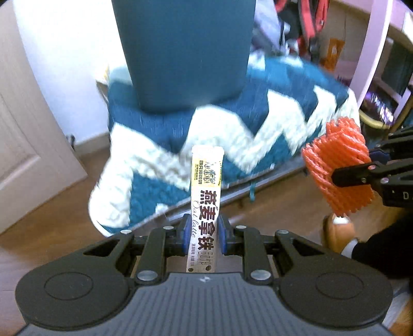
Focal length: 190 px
Relative to the camera, the plain teal backrest seen at [183, 52] sits at a depth of 8.7 in.
Relative to the camera, the wood floor seen at [64, 207] sits at a depth of 24.7 in.
Relative to the camera, point [256, 110] sits at a depth of 12.3 in.
Relative to the camera, the teal-and-white zigzag blanket seen at [232, 134] sits at a depth of 12.4 in.
Relative to the camera, the slim oat latte sachet seen at [205, 207] sits at a depth of 5.2 in.
Relative to the camera, point [215, 238] sits at a depth of 5.2 in.
Point [146, 129] has a depth from the camera of 11.0 in.
